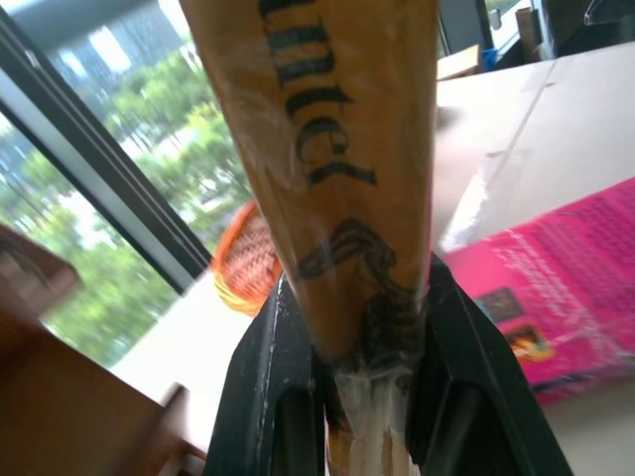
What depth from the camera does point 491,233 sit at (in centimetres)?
40.4

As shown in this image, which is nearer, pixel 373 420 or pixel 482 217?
pixel 373 420

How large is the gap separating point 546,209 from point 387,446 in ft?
1.295

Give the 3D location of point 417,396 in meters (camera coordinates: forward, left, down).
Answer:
(0.065, -0.016, 0.026)

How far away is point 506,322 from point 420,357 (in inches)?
10.47

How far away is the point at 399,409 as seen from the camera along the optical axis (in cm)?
6.5

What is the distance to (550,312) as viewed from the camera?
284mm

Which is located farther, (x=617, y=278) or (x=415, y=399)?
(x=617, y=278)

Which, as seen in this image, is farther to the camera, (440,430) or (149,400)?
(149,400)

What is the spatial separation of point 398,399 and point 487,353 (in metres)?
0.016

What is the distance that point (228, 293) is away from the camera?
450 millimetres

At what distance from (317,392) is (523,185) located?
17.50 inches

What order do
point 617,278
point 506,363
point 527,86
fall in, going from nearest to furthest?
point 506,363 < point 617,278 < point 527,86

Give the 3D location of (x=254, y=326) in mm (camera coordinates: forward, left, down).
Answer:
(68, 11, 15)

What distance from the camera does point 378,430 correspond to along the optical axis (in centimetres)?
6.5

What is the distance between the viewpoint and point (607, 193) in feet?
1.106

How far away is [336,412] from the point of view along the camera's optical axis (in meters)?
0.065

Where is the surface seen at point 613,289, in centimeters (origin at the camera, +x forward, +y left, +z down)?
(27.5, -20.8, 3.5)

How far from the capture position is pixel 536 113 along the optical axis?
1.745ft

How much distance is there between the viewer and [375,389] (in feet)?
0.205

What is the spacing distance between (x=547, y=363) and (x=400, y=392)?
244mm

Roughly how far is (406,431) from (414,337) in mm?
19

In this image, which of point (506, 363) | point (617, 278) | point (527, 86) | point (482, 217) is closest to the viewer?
point (506, 363)
